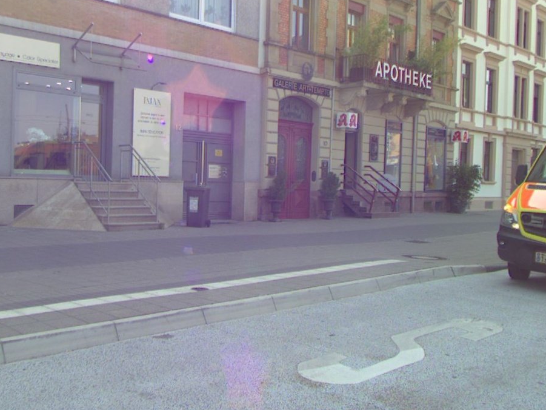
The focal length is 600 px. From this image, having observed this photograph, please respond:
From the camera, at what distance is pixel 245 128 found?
729 inches

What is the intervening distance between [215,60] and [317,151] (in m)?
5.41

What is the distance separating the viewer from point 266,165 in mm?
18997

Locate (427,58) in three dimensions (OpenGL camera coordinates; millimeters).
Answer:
(5762, 5394, -24067)

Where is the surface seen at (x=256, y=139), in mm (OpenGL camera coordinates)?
(-540, 1958, -18844)

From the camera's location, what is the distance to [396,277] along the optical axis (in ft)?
27.1

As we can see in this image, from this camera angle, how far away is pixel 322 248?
444 inches

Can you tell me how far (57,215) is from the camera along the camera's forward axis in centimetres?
1288

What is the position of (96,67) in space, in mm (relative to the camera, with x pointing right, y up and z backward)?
(-4354, 3290, -14351)

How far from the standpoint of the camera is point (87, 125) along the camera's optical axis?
19.1 meters

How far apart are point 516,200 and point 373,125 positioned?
14.7 metres

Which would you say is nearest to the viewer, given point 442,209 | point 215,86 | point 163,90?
point 163,90

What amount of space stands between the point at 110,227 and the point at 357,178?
40.9 ft

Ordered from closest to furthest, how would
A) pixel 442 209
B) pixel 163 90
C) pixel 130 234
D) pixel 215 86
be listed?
1. pixel 130 234
2. pixel 163 90
3. pixel 215 86
4. pixel 442 209

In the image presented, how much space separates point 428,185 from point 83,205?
17.4 m

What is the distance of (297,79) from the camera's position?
19.8 m

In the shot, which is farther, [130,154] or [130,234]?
[130,154]

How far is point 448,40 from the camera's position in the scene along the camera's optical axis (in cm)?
2425

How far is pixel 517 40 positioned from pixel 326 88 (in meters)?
16.5

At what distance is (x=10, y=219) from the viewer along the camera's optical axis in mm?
12759

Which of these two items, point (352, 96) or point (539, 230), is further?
point (352, 96)

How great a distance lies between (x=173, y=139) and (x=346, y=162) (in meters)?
7.88
